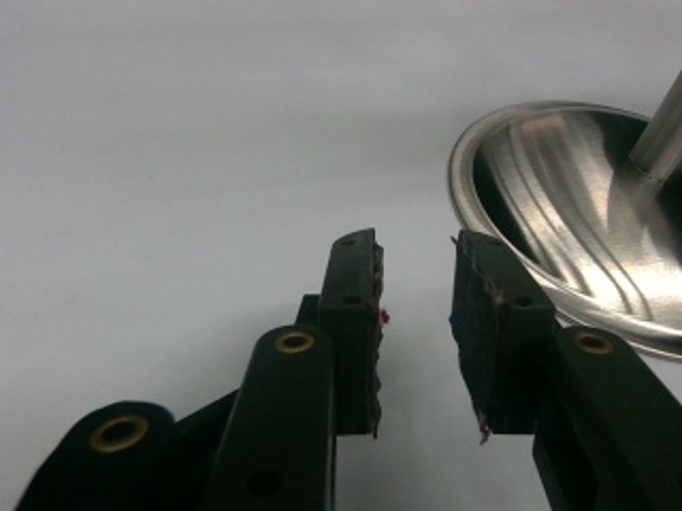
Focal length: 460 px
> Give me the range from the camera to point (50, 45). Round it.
9 inches
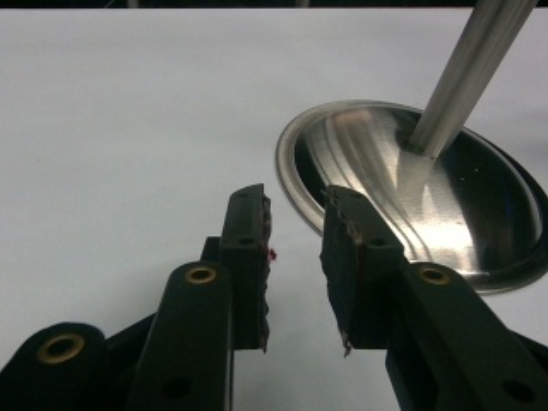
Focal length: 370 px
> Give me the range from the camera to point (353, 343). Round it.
3 inches
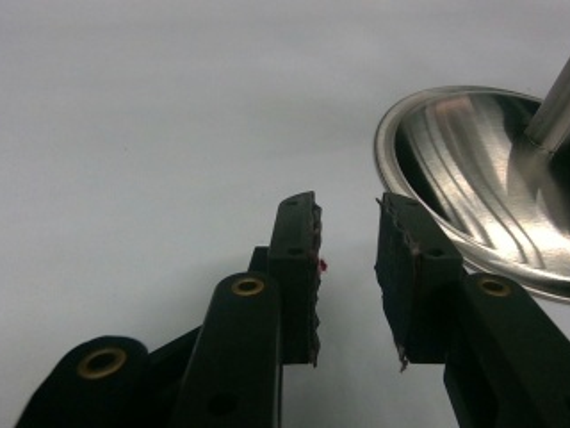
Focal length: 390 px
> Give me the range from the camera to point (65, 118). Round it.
8 inches
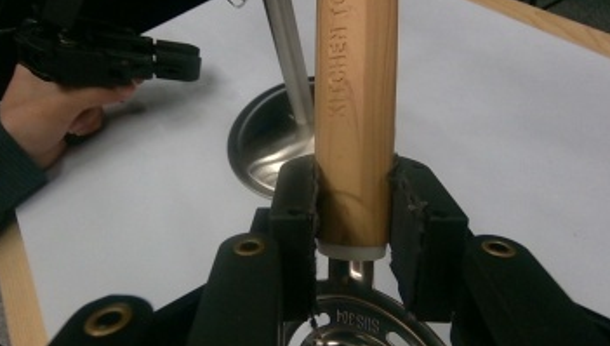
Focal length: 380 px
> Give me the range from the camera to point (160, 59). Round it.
13 inches
